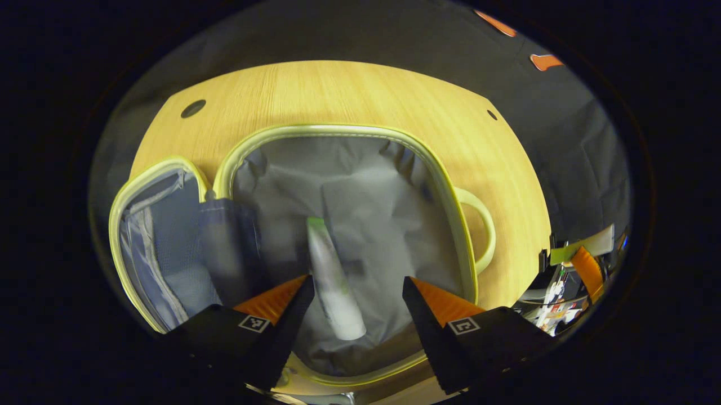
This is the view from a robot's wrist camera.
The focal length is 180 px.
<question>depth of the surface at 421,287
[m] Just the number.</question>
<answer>0.114</answer>
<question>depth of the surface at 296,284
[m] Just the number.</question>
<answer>0.119</answer>
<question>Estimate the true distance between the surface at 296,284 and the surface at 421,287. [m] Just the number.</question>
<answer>0.094</answer>
